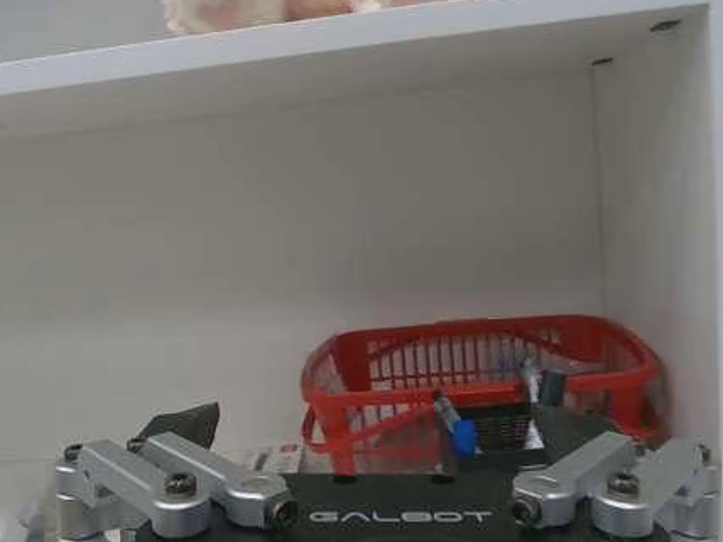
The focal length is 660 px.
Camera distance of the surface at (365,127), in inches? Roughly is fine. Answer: Depth: 23 in.
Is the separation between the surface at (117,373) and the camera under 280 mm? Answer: Nope
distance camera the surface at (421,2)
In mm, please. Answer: Looks like 372 mm.
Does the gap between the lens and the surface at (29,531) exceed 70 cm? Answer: Nope
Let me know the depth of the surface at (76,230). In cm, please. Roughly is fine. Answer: About 63 cm from the camera.
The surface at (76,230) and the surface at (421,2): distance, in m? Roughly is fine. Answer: About 0.42 m.
